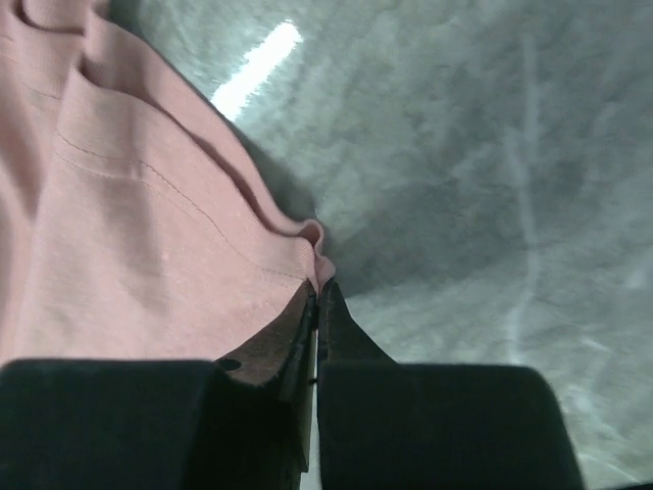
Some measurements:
(1) Depth of the spot at pixel (343, 258) from the viewer in cm? Round it. Return JSON.
Solution: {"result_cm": 14}
(2) Depth of the spot at pixel (289, 466) from the viewer in cm? Round it. Return JSON.
Solution: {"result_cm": 7}
(3) Depth of the spot at pixel (601, 157) from the viewer in cm? Round it. Return JSON.
Solution: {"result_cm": 11}
(4) Depth of the spot at pixel (626, 196) from the viewer in cm? Round it. Return JSON.
Solution: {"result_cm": 11}
